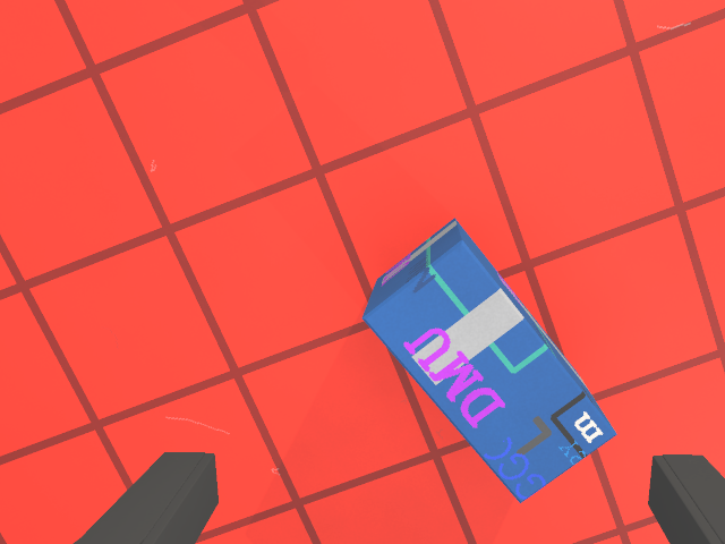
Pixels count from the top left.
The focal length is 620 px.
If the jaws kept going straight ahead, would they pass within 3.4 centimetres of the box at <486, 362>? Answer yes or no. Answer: Yes
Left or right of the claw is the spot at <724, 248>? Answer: Right
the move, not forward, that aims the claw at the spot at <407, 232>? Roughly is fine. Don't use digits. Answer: Left one centimetre and up three centimetres
